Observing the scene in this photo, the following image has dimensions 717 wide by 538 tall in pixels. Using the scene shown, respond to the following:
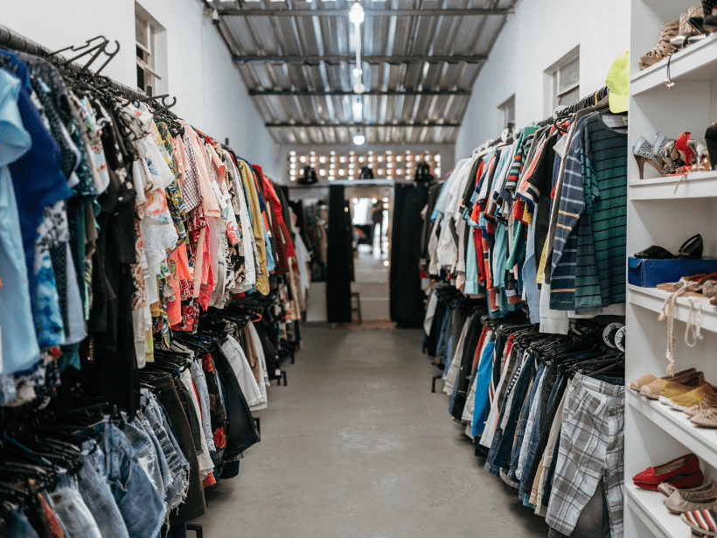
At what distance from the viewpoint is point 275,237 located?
4.76 meters

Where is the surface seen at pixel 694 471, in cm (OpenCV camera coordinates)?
(124, 75, 208)

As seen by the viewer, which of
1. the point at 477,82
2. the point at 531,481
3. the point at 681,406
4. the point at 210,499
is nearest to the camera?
the point at 681,406

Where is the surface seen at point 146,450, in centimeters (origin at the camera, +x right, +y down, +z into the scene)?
(-75, 65, 204)

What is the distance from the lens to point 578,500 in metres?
2.27

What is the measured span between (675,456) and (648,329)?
50 cm

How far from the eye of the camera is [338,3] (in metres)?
6.07

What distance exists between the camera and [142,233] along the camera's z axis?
6.62ft

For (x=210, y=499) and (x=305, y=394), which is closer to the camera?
(x=210, y=499)

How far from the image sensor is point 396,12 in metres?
6.05

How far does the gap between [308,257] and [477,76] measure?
3.47 metres

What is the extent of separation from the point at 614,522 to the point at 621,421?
0.39 meters

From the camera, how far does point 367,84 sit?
838 centimetres

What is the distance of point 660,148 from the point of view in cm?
197

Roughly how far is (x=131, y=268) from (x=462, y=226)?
2557 millimetres

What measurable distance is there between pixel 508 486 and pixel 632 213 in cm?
189

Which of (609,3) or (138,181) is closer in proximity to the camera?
(138,181)

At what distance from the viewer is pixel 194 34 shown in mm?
5386

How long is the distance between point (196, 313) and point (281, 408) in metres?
2.14

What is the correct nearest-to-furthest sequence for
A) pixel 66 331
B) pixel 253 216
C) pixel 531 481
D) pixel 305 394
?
pixel 66 331, pixel 531 481, pixel 253 216, pixel 305 394

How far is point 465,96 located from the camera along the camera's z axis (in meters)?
8.74

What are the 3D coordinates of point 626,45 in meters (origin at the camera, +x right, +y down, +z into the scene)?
(1.53, -1.28, 3.23)

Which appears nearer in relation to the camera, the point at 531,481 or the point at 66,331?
the point at 66,331
